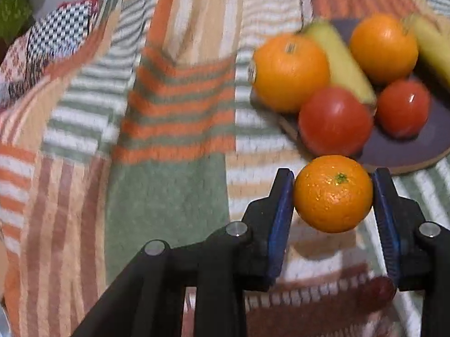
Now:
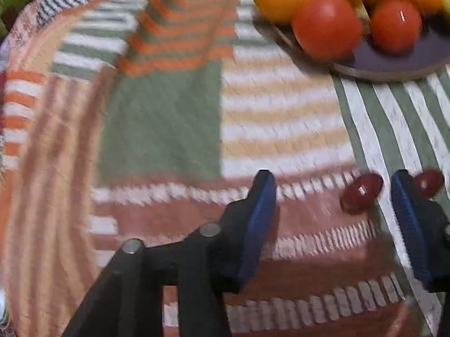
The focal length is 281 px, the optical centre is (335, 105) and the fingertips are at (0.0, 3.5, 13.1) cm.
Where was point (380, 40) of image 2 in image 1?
[389, 127]
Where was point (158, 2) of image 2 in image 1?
[148, 76]
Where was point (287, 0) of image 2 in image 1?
[290, 90]
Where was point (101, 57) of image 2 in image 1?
[92, 137]
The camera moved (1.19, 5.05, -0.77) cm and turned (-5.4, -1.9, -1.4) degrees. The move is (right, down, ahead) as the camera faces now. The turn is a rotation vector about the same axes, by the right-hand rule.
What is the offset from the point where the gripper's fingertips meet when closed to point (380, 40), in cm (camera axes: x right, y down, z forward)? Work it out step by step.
In image 1: (389, 127)
Lens distortion: small
Corrected for the turn = (389, 127) rotated by (5.4, 1.9, 1.4) degrees = (398, 102)
Parallax in y = 102 - 40 = 62 px
Pixels from centre = 102 - 105 = -3 px
Depth = (focal length * move down - pixels from centre * move ahead) / parallax = (281 * 5.05 - (-3) * (-0.77)) / 62 = (1419.05 - 2.31) / 62 = 1416.74 / 62 = 22.9 cm
Right of the camera ≈ 3.8 cm
Down from the camera ≈ -5.4 cm
From the fingertips = (right, down, depth) - fingertips = (3.8, -5.4, 22.9) - (0.0, 3.5, 13.1) = (3.8, -8.9, 9.8) cm
Is that point where the fingertips would close? no
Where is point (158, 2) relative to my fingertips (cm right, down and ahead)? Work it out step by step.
In image 1: (148, 76)
Lens distortion: too large to triangulate
Estimated depth ≈ 22.1 cm
Right of the camera ≈ -17.3 cm
Down from the camera ≈ -10.1 cm
From the fingertips = (right, down, depth) - fingertips = (-17.3, -10.1, 22.1) - (0.0, 3.5, 13.1) = (-17.3, -13.6, 9.0) cm
Is that point where the fingertips would close? no
